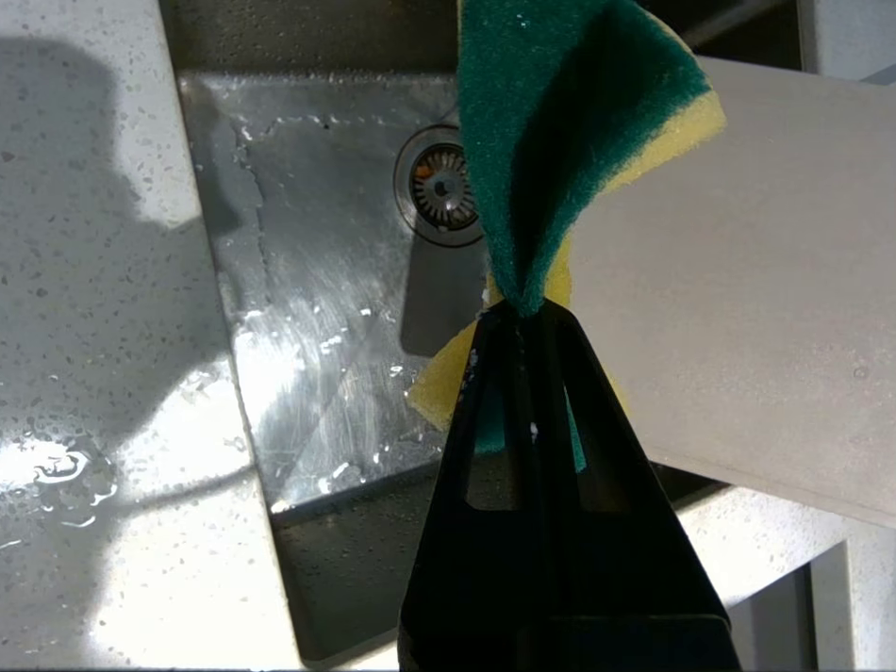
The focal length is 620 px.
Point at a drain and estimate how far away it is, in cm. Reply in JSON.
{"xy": [436, 199], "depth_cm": 61.2}
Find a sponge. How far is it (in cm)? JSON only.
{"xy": [540, 78], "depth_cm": 12.2}
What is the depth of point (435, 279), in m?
0.611
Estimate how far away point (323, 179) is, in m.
0.552
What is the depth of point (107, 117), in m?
0.284
